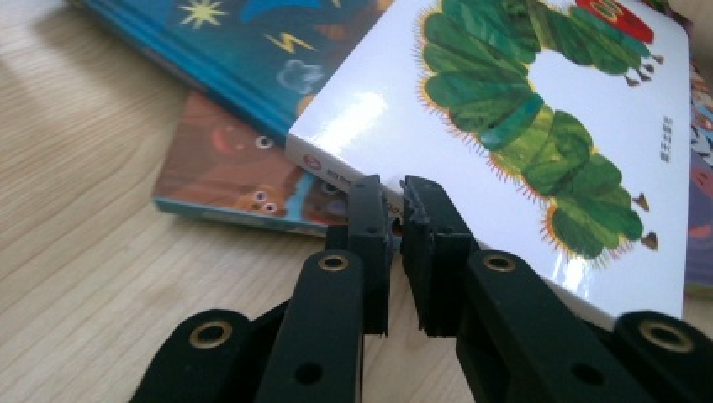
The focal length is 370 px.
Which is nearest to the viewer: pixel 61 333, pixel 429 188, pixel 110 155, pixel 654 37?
pixel 429 188

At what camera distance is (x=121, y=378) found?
0.11 metres

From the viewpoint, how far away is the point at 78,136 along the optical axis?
14.2 cm

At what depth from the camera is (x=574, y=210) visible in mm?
103

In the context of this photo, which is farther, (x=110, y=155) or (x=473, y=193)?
(x=110, y=155)

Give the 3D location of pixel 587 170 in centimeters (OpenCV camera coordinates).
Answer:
(7.1, -1.0, 11.2)

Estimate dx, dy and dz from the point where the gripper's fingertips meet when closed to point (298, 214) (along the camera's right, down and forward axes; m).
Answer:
(-0.029, 0.002, 0.012)

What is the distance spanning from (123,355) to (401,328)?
0.09m

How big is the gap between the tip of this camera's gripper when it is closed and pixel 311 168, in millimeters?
32

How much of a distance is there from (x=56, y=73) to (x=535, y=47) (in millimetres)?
197

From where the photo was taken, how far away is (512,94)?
0.12 metres

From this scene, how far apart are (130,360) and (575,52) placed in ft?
0.66

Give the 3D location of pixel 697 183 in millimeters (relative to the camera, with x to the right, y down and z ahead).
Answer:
(156, -8, 166)

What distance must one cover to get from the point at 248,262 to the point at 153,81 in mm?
93

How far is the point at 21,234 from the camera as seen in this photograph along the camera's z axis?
4.86 inches

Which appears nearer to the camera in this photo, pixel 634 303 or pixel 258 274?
pixel 634 303

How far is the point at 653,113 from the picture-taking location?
143mm

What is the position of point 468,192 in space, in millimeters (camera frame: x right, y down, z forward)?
(30, -3, 98)

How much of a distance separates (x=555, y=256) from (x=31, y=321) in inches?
6.20

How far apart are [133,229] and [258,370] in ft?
0.31

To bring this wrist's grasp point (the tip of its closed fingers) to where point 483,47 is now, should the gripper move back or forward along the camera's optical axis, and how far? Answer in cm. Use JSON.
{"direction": "forward", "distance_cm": 2.1}

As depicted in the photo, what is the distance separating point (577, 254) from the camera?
0.320 ft

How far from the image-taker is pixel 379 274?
75 millimetres

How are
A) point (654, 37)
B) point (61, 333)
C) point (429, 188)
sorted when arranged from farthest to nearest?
1. point (654, 37)
2. point (61, 333)
3. point (429, 188)

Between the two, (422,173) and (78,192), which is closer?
(422,173)

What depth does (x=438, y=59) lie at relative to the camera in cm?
12.2

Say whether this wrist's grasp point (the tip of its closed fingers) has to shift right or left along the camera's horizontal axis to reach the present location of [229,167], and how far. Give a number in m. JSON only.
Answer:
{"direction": "left", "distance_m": 0.054}
